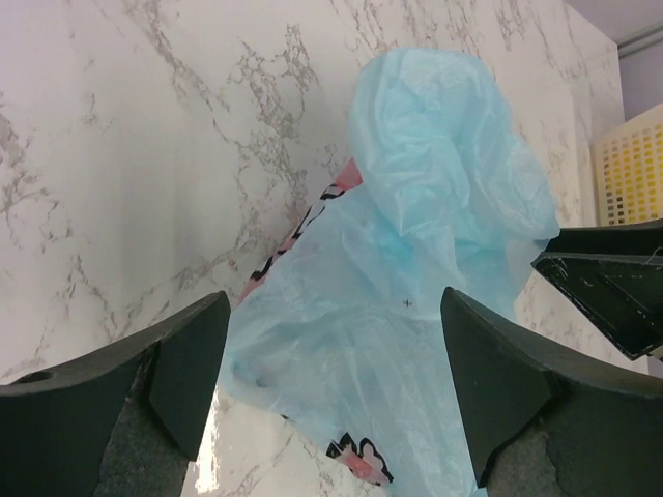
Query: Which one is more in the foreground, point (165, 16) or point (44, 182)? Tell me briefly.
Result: Closer: point (44, 182)
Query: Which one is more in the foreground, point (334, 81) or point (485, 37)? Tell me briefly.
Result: Closer: point (334, 81)
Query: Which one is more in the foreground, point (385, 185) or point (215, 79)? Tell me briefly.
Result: Closer: point (385, 185)
